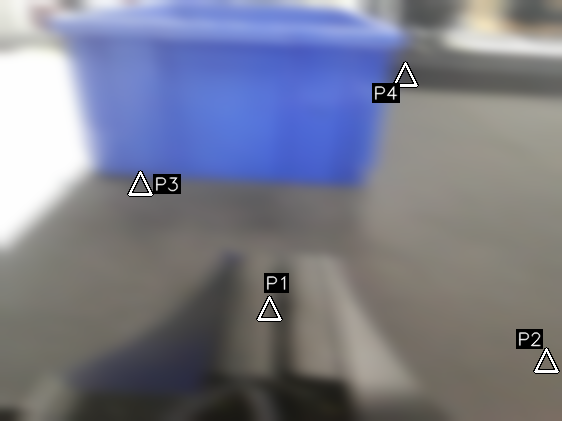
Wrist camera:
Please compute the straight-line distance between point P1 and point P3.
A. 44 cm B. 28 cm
A

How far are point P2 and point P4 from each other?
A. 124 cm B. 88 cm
B

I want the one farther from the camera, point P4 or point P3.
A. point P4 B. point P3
A

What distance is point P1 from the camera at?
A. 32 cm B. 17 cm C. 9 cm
C

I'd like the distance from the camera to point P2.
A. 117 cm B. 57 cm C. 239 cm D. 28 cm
D

